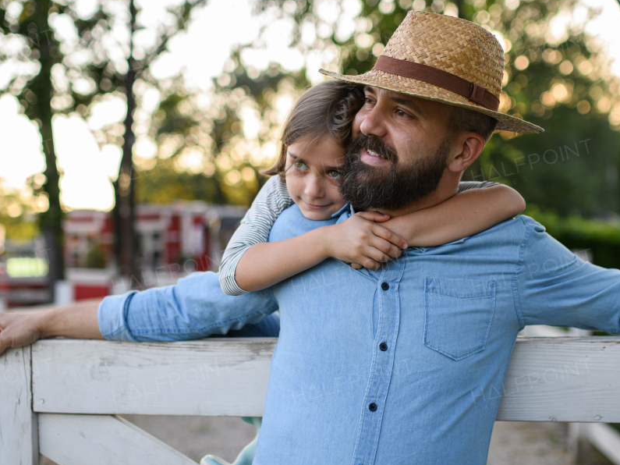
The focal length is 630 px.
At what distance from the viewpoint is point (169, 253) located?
102 feet

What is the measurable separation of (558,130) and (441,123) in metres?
27.8

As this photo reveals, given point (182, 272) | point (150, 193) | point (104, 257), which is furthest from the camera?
point (150, 193)

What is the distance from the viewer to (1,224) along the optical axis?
221ft

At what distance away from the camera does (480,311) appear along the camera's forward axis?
1.48 meters

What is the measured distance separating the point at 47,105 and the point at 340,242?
818 cm

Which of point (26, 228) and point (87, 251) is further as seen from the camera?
point (26, 228)

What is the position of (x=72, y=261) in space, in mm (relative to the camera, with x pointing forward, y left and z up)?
(27810, 10666, -1317)

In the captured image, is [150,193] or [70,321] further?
[150,193]

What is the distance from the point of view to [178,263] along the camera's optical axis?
30287 mm

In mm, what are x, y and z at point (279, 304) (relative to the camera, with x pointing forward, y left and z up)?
(1598, 78, -184)

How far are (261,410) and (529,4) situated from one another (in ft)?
64.0

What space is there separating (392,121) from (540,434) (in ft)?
18.9

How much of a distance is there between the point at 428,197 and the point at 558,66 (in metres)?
23.6

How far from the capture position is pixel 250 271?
1510mm

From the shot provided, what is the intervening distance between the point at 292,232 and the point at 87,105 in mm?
10196

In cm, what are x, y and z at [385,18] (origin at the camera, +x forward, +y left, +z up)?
(863, -103, 292)

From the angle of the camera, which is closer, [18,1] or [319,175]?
[319,175]

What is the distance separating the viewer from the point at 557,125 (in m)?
25.6

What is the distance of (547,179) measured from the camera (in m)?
38.3

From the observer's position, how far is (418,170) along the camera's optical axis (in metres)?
1.52

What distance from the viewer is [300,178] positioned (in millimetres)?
1884

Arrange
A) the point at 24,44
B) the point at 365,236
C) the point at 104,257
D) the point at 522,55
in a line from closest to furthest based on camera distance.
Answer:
the point at 365,236 → the point at 24,44 → the point at 522,55 → the point at 104,257
